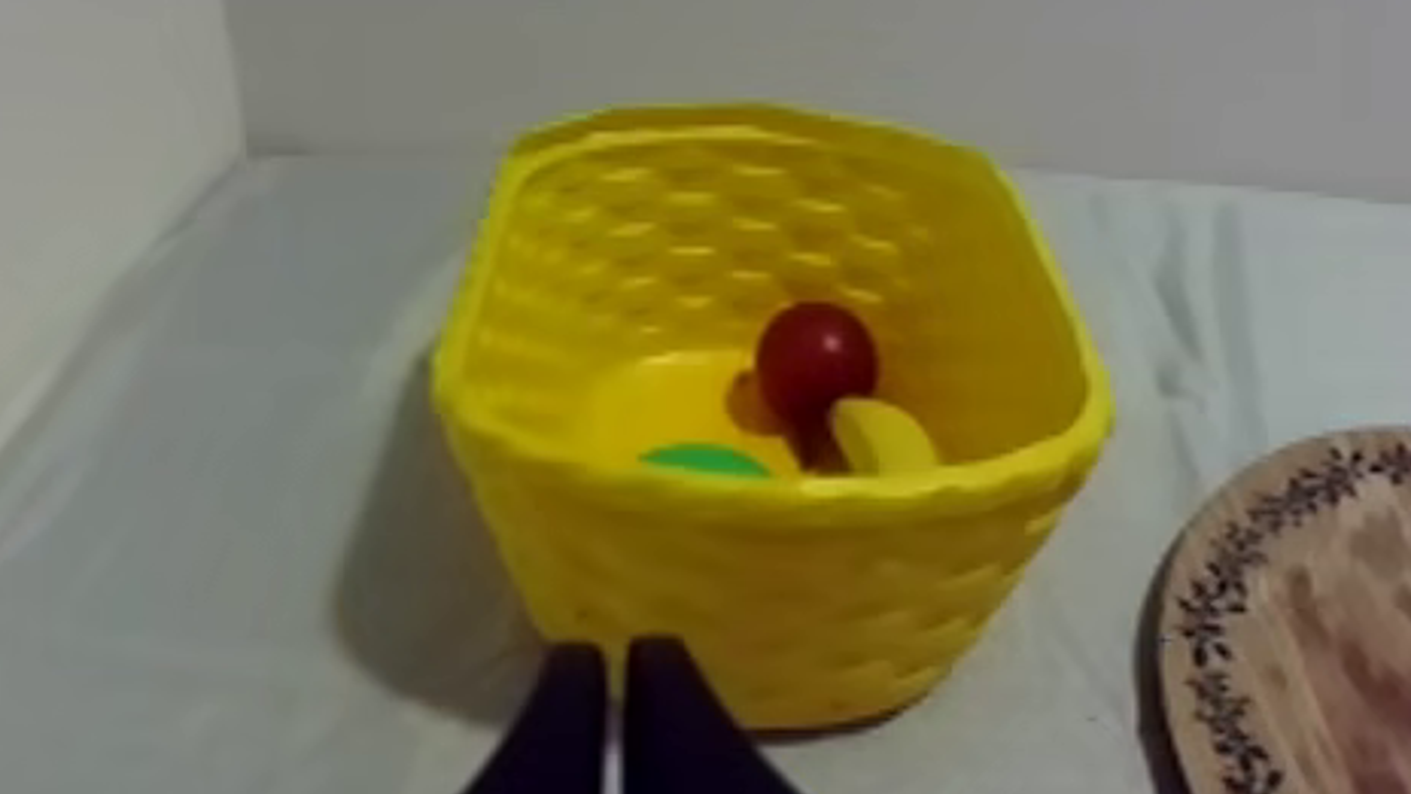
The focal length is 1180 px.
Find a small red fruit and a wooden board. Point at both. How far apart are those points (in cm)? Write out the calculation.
Small red fruit: pixel (816, 351), depth: about 46.1 cm
Wooden board: pixel (1400, 539), depth: about 39.5 cm
Difference in the image plane: about 25.4 cm
Depth difference = 46.1 - 39.5 = 6.6 cm
Distance = sqrt(difference in the image plane^2 + depth difference^2) = sqrt(25.4^2 + 6.6^2) = 26.2 cm
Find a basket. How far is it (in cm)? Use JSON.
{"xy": [682, 217], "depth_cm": 49.6}
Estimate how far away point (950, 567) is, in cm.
31.1
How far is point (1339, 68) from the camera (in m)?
0.611
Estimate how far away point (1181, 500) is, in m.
0.435
